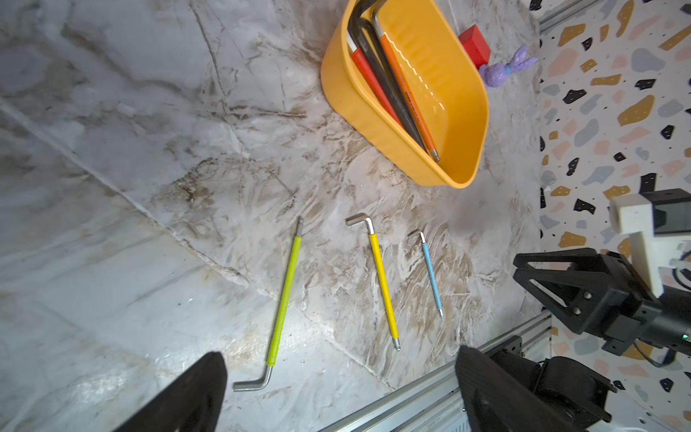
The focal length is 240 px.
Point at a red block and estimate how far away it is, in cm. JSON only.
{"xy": [471, 38], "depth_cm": 39.5}
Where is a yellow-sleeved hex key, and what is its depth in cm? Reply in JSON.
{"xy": [361, 218], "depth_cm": 30.0}
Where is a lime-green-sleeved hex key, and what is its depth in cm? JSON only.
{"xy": [243, 386], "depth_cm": 22.9}
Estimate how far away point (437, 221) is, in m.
0.391
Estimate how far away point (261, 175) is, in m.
0.239
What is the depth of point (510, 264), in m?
0.534
